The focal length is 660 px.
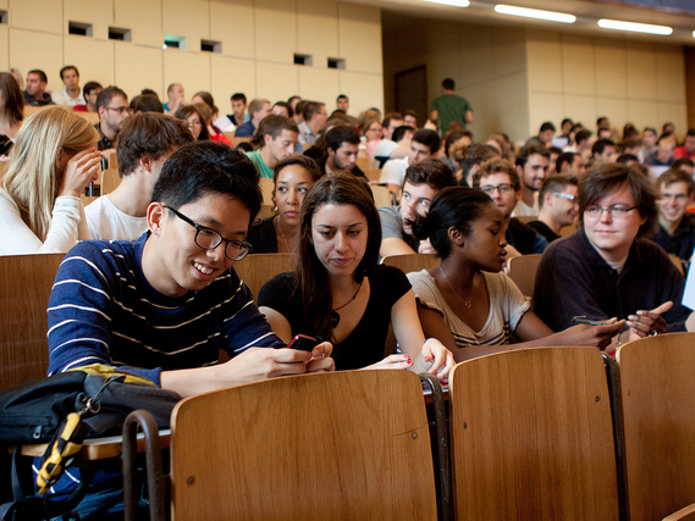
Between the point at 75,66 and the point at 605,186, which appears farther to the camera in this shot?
the point at 75,66

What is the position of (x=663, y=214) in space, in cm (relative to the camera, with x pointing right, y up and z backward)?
(202, 30, -424)

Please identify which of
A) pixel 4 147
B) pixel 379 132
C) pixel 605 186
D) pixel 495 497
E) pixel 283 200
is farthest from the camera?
pixel 379 132

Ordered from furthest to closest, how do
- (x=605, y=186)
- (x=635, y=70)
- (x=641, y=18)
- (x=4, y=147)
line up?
(x=635, y=70), (x=641, y=18), (x=4, y=147), (x=605, y=186)

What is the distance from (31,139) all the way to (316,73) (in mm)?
7895

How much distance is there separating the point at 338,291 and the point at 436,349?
0.47m

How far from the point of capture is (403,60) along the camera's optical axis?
12.8 meters

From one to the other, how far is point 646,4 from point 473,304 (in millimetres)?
8082

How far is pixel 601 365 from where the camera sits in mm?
1514

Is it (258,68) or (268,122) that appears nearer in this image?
(268,122)

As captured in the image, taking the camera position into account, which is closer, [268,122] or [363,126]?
[268,122]

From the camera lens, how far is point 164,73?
850 centimetres

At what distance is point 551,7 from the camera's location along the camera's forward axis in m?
8.64

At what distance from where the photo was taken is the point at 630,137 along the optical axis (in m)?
8.66

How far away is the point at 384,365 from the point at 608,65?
11390 mm

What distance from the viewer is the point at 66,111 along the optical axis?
2.14 m

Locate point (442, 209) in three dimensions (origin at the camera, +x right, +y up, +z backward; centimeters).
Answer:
(33, 18, -230)

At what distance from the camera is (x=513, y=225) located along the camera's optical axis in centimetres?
353

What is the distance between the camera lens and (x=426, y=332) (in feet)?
6.71

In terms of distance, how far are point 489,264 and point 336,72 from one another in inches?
318

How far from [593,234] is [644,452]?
1.03 metres

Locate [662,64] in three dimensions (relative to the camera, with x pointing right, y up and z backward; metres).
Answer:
(5.64, 3.52, -11.86)

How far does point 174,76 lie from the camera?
856cm
